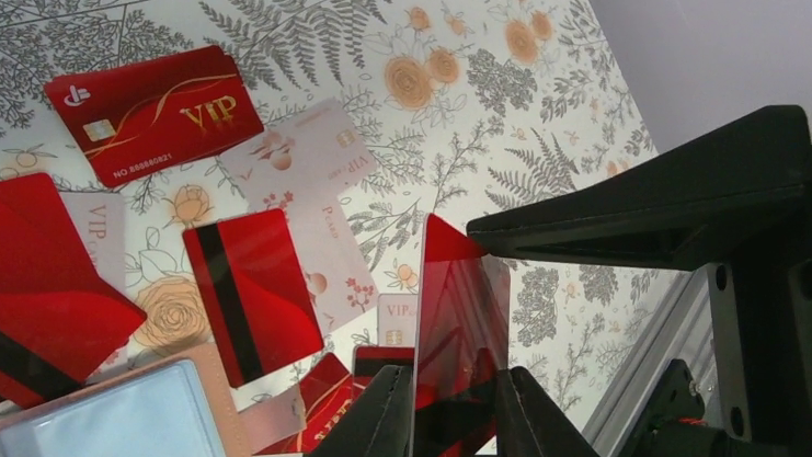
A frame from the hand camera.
> Need to know how long the red card at (153, 114) is before moving on. In centimetres, please. Digits only.
8.5
> What would you say the width of the red card at (153, 114) is, in centimetres? Digits only.
5.3
